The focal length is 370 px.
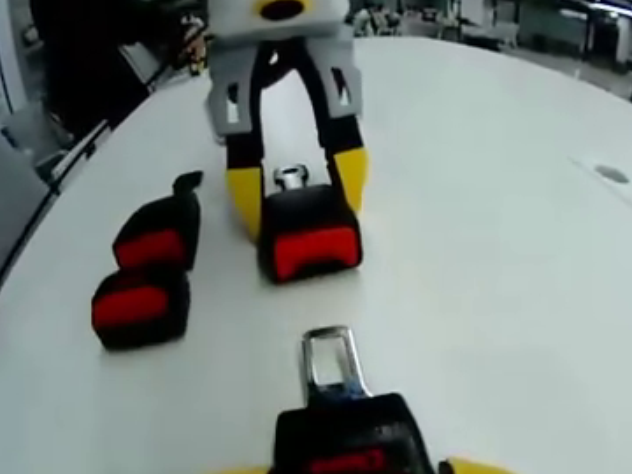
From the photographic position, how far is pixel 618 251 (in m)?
0.197

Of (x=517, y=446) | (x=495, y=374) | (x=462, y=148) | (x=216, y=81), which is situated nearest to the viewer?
(x=517, y=446)

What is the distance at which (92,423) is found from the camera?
0.136 meters

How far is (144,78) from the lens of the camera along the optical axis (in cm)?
98.2

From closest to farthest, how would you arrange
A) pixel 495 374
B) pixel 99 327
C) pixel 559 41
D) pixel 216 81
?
pixel 495 374 → pixel 99 327 → pixel 216 81 → pixel 559 41

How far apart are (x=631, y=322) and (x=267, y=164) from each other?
0.309 metres

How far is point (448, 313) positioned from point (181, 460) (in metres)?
0.139

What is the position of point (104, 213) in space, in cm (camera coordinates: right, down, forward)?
(-19.9, -3.0, 31.2)

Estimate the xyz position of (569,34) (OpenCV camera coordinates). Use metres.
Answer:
(3.652, -3.340, 4.067)

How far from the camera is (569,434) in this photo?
0.352ft

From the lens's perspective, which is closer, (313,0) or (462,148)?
(313,0)

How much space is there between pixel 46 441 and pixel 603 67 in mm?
6379

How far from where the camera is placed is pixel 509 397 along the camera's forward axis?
0.417ft

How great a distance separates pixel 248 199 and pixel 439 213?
0.413ft

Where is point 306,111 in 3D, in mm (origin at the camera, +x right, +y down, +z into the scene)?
(-15, -169, 479)

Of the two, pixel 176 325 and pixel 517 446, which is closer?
pixel 517 446

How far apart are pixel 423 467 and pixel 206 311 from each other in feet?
0.449

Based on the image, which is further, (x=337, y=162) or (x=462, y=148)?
(x=462, y=148)

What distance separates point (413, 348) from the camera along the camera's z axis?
6.10 inches

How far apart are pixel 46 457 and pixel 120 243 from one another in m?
0.127

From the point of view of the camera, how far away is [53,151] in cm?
145.8

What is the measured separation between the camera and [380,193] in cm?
27.1

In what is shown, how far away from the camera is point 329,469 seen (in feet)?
0.301
